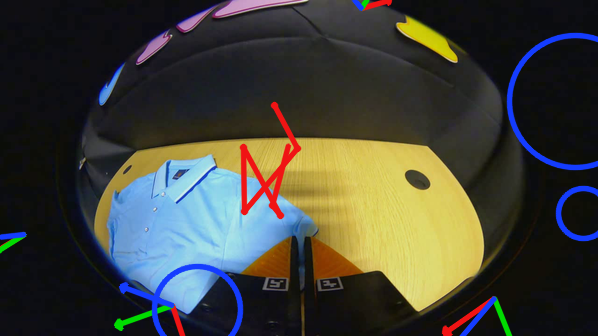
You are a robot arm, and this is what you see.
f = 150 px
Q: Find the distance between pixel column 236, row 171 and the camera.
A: 24.9 centimetres
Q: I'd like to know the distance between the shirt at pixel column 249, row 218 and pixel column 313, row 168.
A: 13.9 centimetres
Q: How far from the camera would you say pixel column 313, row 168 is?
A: 25.5 centimetres
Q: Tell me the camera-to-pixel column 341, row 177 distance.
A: 23.6 centimetres
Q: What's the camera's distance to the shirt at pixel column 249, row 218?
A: 17.7 centimetres
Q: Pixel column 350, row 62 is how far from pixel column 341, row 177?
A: 21.7 centimetres
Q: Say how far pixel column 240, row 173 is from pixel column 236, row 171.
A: 1.0 centimetres
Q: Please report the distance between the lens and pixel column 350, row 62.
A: 16.4 centimetres
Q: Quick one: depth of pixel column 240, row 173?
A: 24.7 centimetres
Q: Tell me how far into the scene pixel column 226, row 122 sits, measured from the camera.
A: 28.0 centimetres
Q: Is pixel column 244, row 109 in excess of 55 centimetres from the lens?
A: nope
